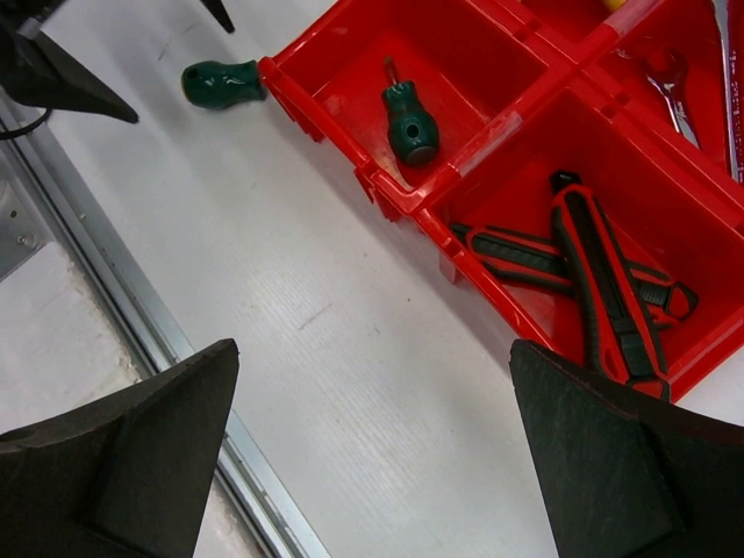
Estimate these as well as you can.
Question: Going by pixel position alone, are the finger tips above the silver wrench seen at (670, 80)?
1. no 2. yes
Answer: 1.

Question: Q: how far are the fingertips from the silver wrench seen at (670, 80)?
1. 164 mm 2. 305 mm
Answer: 2.

